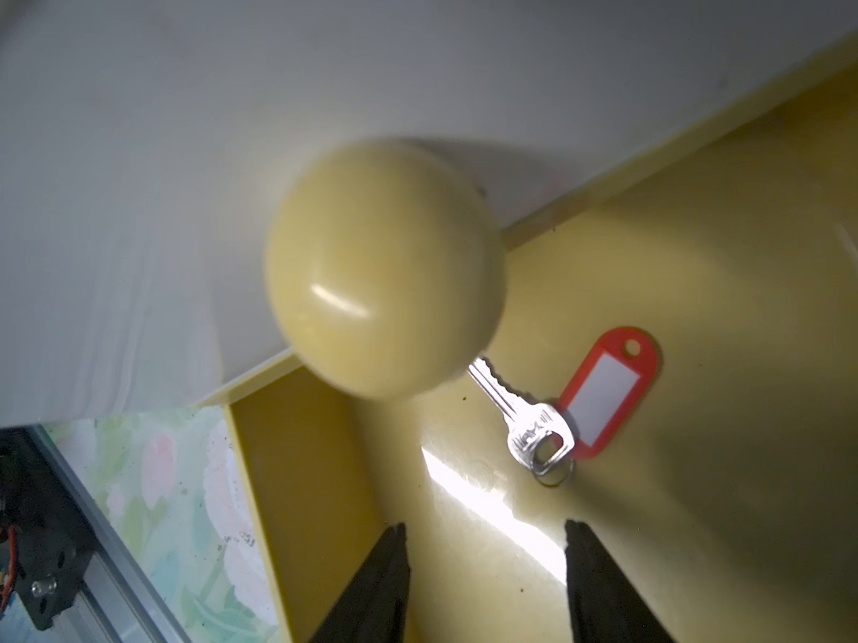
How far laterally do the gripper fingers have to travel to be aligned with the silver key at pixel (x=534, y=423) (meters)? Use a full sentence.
Compared with the fingertips, the silver key at pixel (x=534, y=423) sits off to the side by 0.021 meters right.
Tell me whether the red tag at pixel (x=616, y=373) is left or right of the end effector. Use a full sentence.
To reach the red tag at pixel (x=616, y=373), the hand has to go right.
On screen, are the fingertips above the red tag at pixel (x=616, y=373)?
No.
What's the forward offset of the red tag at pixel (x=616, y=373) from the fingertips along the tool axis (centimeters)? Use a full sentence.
Moving straight along its axis, the tool tip reaches the level of the red tag at pixel (x=616, y=373) after 4.8 centimeters.
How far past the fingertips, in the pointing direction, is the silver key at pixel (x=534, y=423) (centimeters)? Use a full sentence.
The approach-axis offset between the TCP and the silver key at pixel (x=534, y=423) is 4.8 centimeters.
